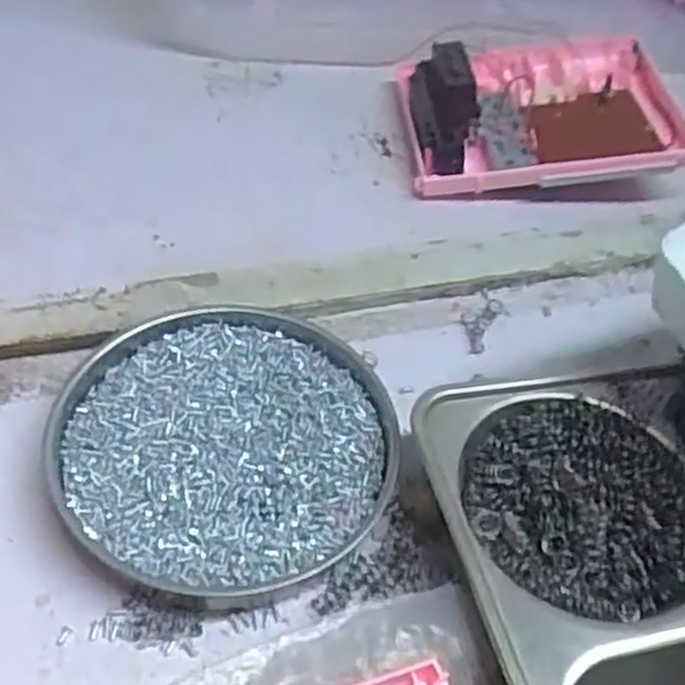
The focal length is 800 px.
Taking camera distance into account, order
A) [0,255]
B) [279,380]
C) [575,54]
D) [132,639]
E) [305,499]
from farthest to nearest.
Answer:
[575,54] > [0,255] > [279,380] > [305,499] > [132,639]

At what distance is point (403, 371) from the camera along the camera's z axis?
0.389 m

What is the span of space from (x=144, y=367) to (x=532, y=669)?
19.8 cm

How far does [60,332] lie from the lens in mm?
372

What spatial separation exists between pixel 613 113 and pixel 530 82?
55 millimetres

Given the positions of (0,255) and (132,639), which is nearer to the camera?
(132,639)

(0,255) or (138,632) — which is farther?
(0,255)

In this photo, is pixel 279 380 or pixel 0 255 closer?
pixel 279 380

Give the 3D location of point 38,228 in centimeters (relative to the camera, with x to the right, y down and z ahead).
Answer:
(-16.1, -6.0, 42.8)

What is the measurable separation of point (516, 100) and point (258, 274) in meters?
0.214

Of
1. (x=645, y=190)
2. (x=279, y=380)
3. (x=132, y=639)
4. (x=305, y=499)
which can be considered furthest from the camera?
(x=645, y=190)

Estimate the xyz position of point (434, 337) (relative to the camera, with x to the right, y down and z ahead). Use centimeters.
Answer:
(4.6, -0.2, 40.2)

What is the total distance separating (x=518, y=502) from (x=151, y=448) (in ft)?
0.480

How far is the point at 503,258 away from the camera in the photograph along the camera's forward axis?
1.423ft

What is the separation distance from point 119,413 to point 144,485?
3.4 cm

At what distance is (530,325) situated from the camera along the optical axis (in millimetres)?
415

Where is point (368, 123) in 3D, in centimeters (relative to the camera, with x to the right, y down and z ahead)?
(1.7, -13.9, 51.1)

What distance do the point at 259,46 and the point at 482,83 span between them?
0.511 feet

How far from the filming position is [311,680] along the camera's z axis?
251 mm

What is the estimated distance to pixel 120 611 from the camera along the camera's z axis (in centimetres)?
29.2

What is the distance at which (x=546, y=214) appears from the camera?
0.465 metres

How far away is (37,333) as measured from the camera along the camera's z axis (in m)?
0.369

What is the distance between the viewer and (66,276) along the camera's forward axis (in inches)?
15.55
